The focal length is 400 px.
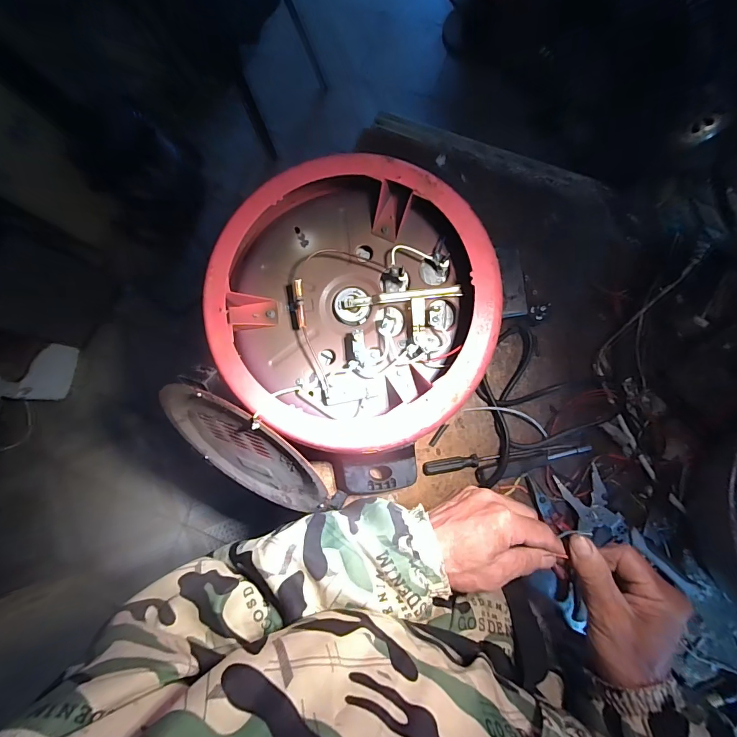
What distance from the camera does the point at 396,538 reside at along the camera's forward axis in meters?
0.33

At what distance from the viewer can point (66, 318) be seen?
1.46 m

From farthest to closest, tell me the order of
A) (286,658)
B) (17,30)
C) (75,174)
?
(75,174)
(17,30)
(286,658)

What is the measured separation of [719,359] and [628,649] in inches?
16.40

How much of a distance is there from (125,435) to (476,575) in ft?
5.13

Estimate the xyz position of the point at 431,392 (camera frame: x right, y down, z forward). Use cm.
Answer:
(6.4, 2.4, 40.4)

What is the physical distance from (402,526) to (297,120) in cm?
167.0

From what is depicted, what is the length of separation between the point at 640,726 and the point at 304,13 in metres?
2.21

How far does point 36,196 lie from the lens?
4.418 feet

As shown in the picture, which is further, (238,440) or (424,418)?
(238,440)

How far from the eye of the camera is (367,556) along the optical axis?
1.073 ft

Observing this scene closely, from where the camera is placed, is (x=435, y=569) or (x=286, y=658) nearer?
(x=286, y=658)

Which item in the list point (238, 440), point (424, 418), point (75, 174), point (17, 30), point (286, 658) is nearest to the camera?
point (286, 658)

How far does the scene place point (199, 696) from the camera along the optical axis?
0.20 m

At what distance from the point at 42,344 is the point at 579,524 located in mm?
1726

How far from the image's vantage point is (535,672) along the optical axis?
36.1cm

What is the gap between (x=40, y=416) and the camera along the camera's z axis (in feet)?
5.13

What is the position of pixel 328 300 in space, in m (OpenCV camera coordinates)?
(-0.047, -0.080, 0.472)

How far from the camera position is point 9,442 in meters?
1.55

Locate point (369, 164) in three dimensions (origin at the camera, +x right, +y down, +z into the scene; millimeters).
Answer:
(1, -218, 428)

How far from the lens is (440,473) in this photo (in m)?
0.58

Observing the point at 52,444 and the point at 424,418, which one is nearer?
the point at 424,418

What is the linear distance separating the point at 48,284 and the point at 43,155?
1.392 ft
